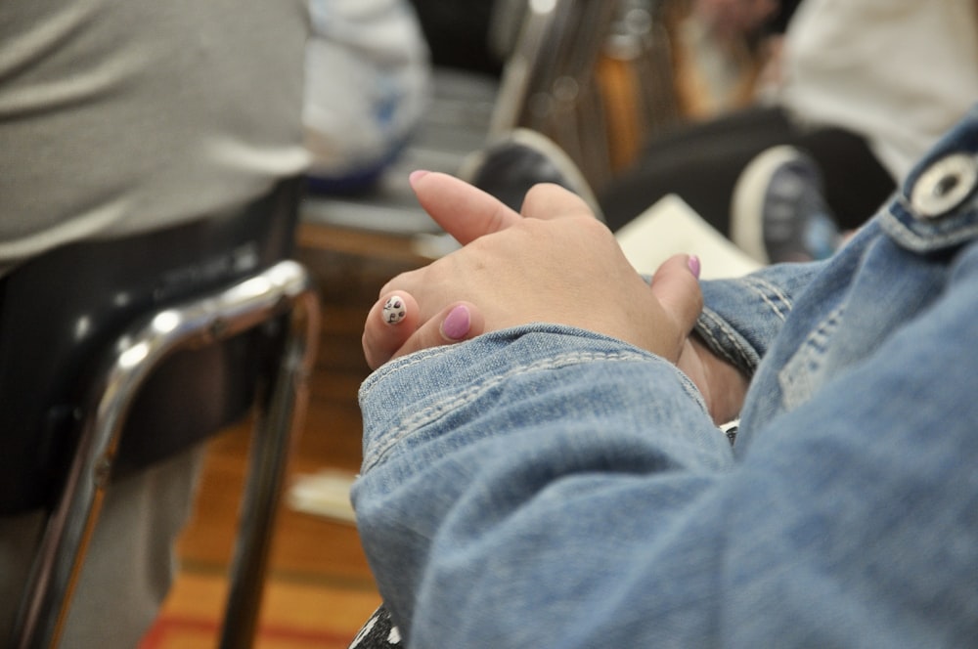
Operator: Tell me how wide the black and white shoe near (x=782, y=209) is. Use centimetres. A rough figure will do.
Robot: 9
